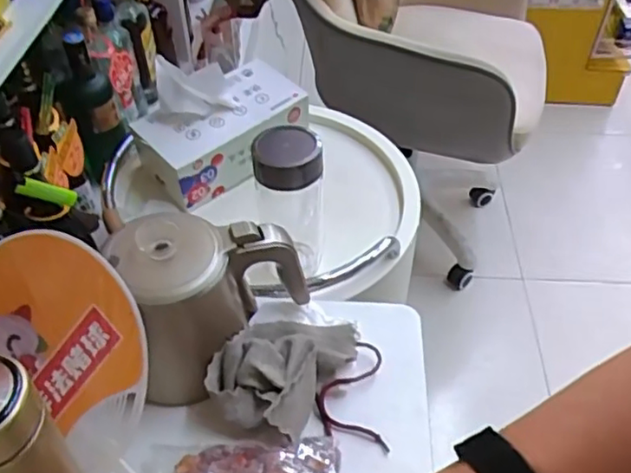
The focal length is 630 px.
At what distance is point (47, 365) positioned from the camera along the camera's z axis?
52.3cm

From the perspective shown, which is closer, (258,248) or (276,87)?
(258,248)

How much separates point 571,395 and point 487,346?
1206 millimetres

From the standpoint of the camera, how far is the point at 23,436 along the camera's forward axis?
0.376 metres

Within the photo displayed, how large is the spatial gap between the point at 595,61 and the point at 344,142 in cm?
131.3

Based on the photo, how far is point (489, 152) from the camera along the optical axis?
1.204m

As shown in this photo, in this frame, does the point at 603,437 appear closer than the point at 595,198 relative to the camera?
Yes

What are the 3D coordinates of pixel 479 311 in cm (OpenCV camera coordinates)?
(38.9, 17.7, 149.5)

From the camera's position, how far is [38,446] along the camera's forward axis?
0.397m

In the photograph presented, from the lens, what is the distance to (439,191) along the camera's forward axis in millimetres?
1660

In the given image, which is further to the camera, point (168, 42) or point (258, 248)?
point (168, 42)

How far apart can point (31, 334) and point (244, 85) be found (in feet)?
1.660

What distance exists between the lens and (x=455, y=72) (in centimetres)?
107.2

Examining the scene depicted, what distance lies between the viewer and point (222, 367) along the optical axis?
57.7 cm

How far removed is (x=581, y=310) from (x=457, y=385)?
357 mm

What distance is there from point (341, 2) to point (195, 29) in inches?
15.72

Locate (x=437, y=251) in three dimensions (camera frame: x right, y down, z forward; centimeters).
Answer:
(28.8, 3.6, 149.1)

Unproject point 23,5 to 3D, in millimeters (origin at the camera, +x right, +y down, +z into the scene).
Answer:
(-328, -260, 711)

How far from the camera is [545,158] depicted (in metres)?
1.844

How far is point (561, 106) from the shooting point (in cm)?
201.8

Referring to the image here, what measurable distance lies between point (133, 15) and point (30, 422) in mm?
904

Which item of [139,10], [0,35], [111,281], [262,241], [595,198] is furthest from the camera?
[595,198]

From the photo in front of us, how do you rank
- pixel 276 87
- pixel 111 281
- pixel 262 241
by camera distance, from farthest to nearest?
pixel 276 87
pixel 262 241
pixel 111 281
